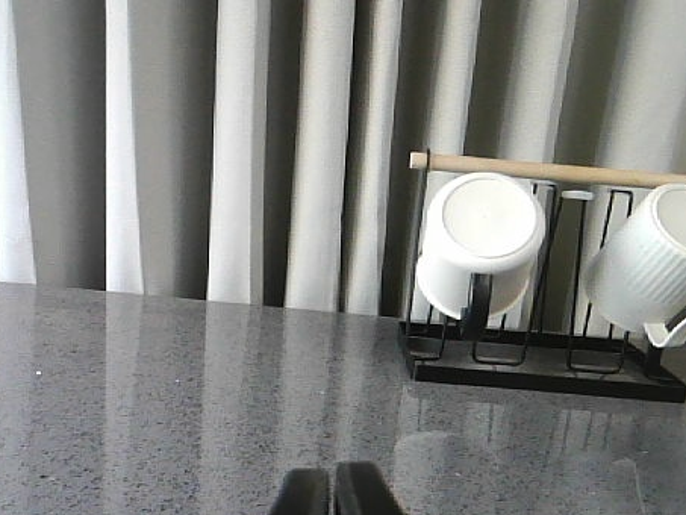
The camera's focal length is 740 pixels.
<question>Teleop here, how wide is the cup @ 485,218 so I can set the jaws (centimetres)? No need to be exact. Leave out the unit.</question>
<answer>8</answer>
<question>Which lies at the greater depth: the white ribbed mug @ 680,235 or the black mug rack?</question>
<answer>black mug rack</answer>
